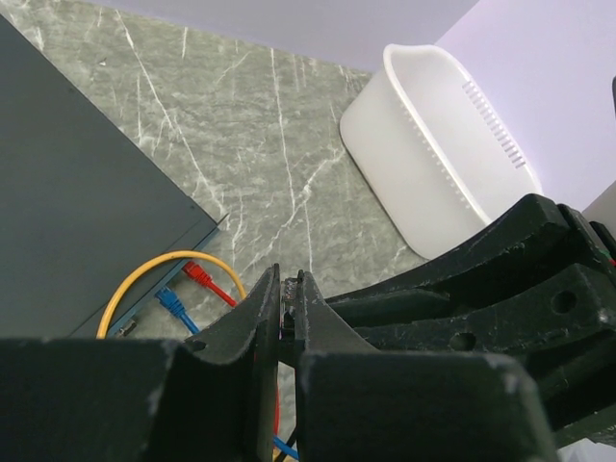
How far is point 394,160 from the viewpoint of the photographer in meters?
0.555

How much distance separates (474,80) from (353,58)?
241 mm

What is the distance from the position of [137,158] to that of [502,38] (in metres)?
0.683

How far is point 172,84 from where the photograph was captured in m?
0.478

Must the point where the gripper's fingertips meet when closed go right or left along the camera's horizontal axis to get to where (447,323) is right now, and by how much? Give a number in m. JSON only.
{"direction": "right", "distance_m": 0.057}

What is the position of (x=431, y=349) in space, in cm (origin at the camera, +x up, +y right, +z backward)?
(-4.1, 4.4, -13.3)

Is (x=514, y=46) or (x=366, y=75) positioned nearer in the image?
(x=514, y=46)

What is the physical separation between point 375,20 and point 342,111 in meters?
0.175

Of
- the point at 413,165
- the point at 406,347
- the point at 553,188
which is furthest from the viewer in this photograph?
the point at 553,188

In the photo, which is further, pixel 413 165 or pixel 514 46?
pixel 514 46

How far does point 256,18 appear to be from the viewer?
1.893 feet

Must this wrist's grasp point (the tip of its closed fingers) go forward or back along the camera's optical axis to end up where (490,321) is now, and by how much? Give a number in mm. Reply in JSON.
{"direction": "back", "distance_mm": 22}

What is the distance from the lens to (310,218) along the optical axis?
0.518 metres

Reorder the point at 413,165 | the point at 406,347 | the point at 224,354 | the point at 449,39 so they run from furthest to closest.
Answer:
the point at 449,39 → the point at 413,165 → the point at 406,347 → the point at 224,354

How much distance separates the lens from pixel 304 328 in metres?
0.088

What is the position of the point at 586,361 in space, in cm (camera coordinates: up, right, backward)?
(-3.8, 8.3, -11.1)

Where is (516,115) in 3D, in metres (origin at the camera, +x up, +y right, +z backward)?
(0.216, 0.386, -0.686)

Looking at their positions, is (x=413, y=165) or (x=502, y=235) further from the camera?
(x=413, y=165)

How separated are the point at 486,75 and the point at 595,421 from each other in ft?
2.441

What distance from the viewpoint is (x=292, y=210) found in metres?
0.505

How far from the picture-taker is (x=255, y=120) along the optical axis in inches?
21.14

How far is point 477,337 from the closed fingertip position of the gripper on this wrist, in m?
0.070

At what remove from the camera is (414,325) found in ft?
0.468

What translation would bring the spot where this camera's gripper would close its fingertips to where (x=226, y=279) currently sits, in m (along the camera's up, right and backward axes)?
(-0.032, -0.081, -0.260)

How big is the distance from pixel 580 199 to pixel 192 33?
674 mm

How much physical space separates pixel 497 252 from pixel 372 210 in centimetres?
46.4

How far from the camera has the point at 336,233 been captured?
21.06 inches
